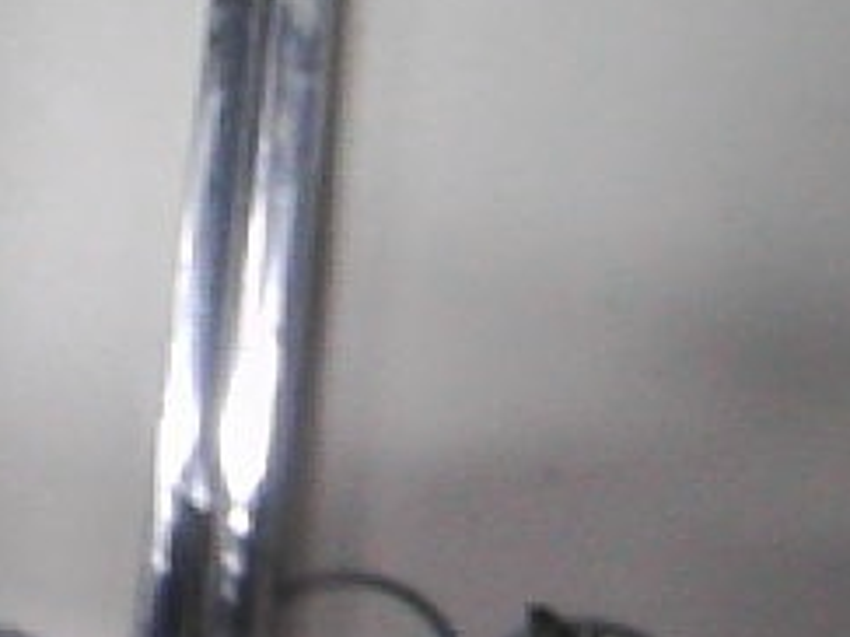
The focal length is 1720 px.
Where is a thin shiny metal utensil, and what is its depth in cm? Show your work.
Pixel: (250, 232)
Edge pixels: (172, 336), (308, 351)
Apparent size = sqrt((308 - 172)^2 + (351 - 336)^2) = 137 px
Actual size: about 1.2 cm
Depth = focal length * actual size / apparent size = 1720 * 1.2 / 137 = 15.1 cm
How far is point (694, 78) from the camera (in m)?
0.143
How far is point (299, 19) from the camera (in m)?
0.147
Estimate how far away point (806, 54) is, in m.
0.141
